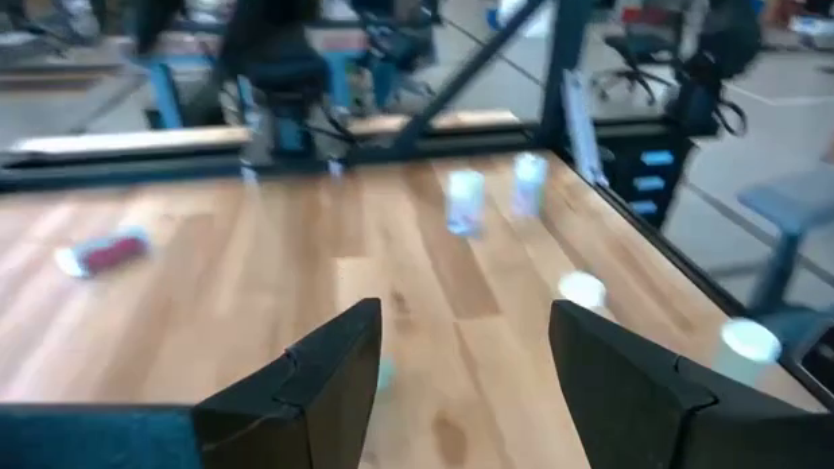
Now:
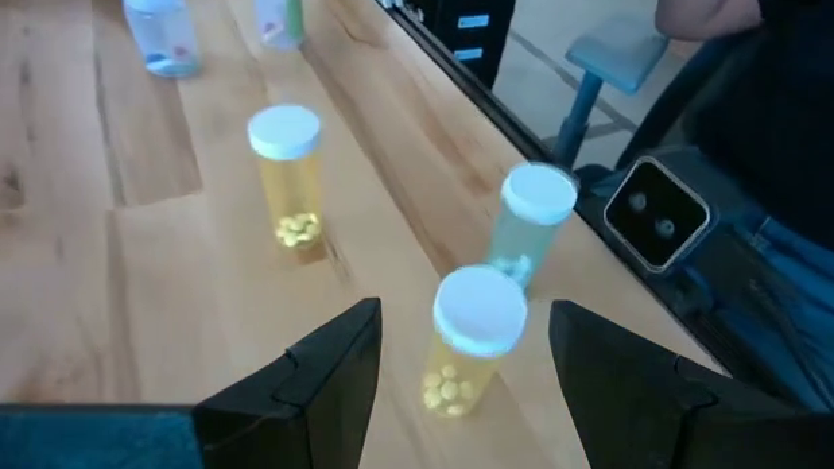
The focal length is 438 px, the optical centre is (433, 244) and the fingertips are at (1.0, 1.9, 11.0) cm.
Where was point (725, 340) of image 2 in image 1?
out of view
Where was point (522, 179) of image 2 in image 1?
[734, 331]
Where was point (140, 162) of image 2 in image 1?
[459, 291]
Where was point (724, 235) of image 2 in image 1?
out of view
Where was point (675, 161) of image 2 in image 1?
out of view
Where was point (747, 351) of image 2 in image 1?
out of view
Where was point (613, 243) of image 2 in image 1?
[808, 384]
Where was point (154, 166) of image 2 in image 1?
[467, 294]
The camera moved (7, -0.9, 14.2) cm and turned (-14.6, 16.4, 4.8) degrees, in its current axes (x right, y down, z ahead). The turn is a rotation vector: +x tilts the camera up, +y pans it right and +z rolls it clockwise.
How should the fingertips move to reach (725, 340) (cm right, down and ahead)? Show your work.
In image 1: out of view, so can't triangulate
Depth ≈ 19.9 cm
Right of the camera = (x − centre x) × depth ÷ focal length = (725 − 433) × 19.9 ÷ 438 = 13.3 cm
Down from the camera = (y − centre y) × depth ÷ focal length = (340 − 244) × 19.9 ÷ 438 = 4.4 cm
Offset = (right, down, depth) − fingertips = (13.3, 4.4, 19.9) − (1.0, 1.9, 11.0) = (12.3, 2.5, 8.9) cm
If I closed now, would that point be between the fingertips? no
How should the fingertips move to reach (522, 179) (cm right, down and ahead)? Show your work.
In image 1: (734, 331)
Lens distortion: too large to triangulate
Depth ≈ 16.3 cm
Right of the camera = (x − centre x) × depth ÷ focal length = (522 − 433) × 16.3 ÷ 438 = 3.3 cm
Down from the camera = (y − centre y) × depth ÷ focal length = (179 − 244) × 16.3 ÷ 438 = -2.4 cm
Offset = (right, down, depth) − fingertips = (3.3, -2.4, 16.3) − (1.0, 1.9, 11.0) = (2.3, -4.3, 5.3) cm
If I closed now, would that point be between the fingertips? no
